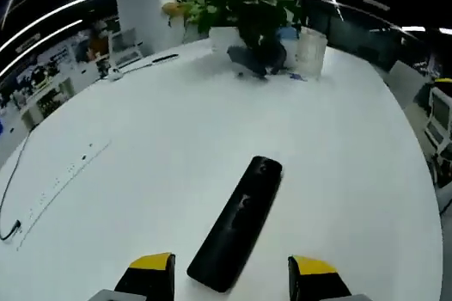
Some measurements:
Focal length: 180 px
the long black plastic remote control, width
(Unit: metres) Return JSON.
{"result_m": 0.041}
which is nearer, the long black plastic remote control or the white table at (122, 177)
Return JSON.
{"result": "long black plastic remote control"}
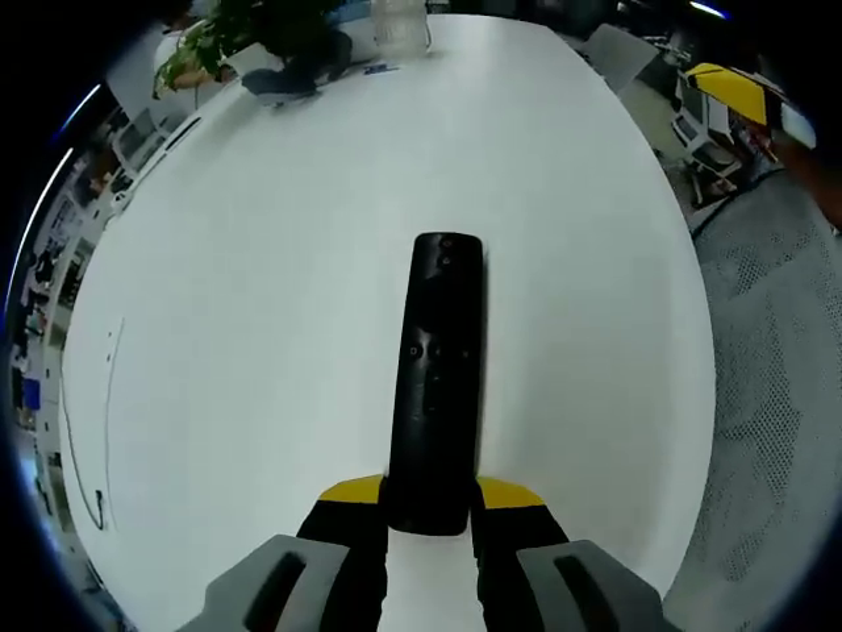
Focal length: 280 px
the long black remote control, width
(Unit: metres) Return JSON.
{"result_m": 0.038}
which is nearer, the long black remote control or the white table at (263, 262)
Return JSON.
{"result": "long black remote control"}
